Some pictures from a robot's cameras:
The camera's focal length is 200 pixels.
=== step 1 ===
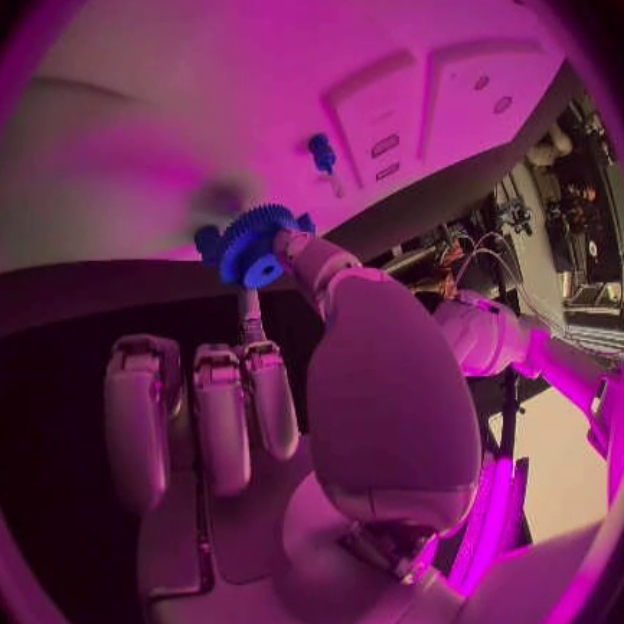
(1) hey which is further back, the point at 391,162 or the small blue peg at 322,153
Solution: point at 391,162
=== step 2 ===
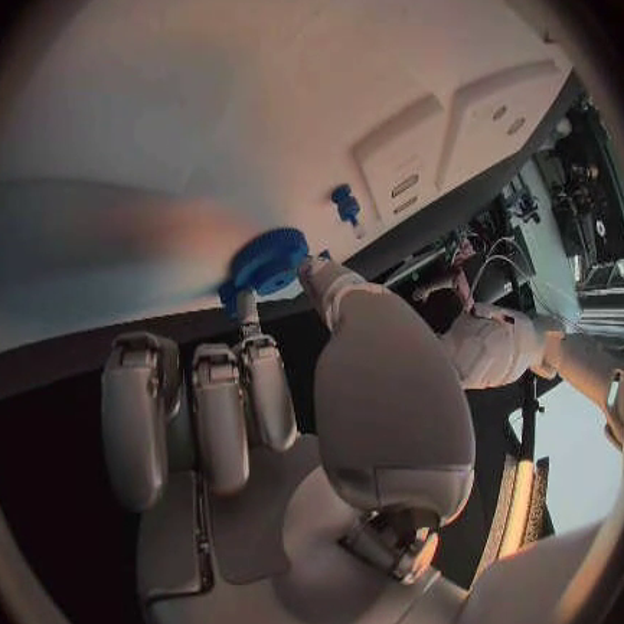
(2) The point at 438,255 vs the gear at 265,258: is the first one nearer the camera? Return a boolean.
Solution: False
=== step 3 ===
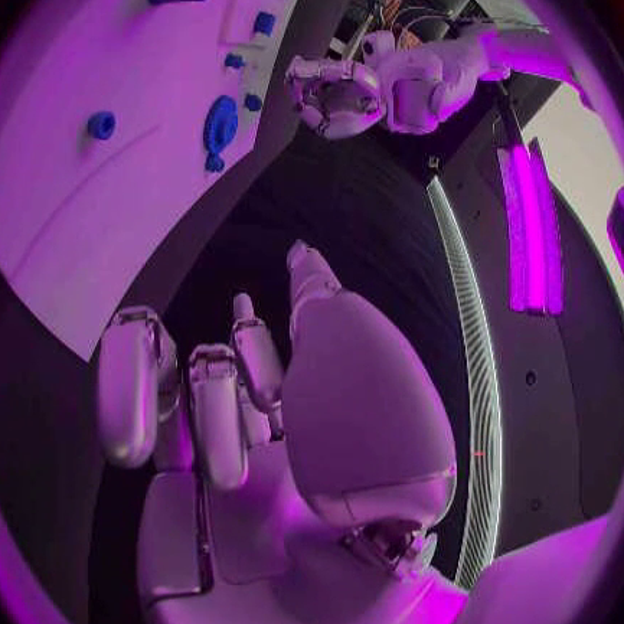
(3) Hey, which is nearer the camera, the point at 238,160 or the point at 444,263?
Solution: point at 238,160
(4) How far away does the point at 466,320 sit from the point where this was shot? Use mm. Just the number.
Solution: 1156
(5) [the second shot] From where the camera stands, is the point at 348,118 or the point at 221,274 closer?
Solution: point at 348,118
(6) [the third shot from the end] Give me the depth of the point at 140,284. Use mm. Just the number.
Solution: 161
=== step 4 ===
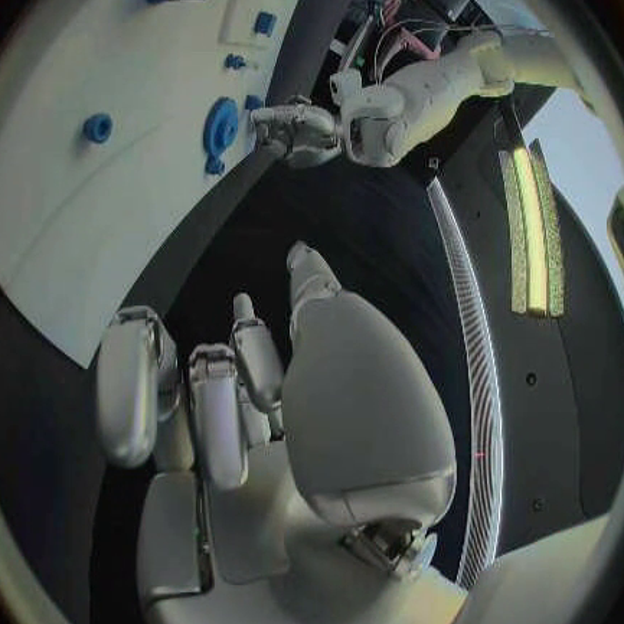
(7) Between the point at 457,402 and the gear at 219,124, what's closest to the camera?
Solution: gear at 219,124
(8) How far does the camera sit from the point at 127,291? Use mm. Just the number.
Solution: 143
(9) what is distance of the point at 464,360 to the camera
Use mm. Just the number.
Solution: 1068
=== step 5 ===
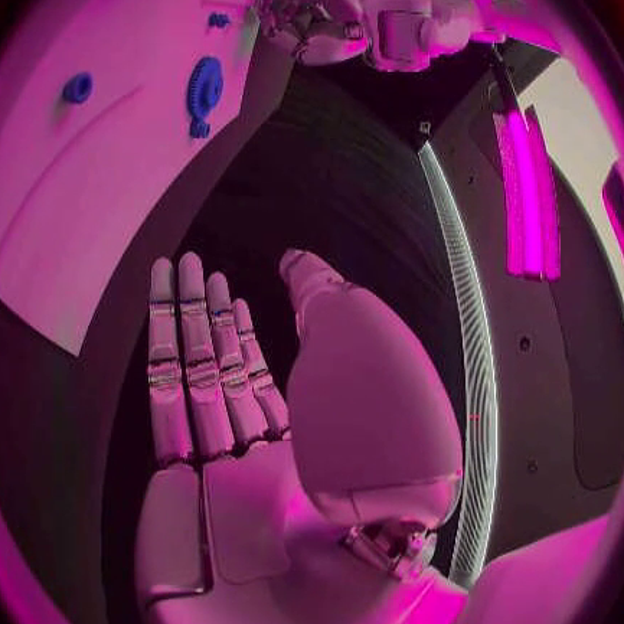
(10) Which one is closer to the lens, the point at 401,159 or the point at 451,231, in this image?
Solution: point at 451,231
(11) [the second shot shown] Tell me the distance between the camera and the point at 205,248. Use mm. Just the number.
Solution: 100
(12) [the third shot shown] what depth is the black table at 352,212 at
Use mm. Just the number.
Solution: 1095
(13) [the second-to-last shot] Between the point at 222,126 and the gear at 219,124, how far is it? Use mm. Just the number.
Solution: 4
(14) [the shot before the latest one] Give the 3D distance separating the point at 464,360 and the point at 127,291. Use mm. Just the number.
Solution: 1556
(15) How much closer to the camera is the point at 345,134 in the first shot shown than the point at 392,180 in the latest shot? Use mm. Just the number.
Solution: 1180
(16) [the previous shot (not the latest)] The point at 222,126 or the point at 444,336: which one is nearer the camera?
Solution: point at 222,126
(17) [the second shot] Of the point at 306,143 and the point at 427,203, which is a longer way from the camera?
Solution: point at 427,203
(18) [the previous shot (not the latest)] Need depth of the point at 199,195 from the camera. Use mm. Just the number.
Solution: 222
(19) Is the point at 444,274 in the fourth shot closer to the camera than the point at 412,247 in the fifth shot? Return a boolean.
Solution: False
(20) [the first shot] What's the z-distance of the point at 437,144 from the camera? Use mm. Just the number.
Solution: 138
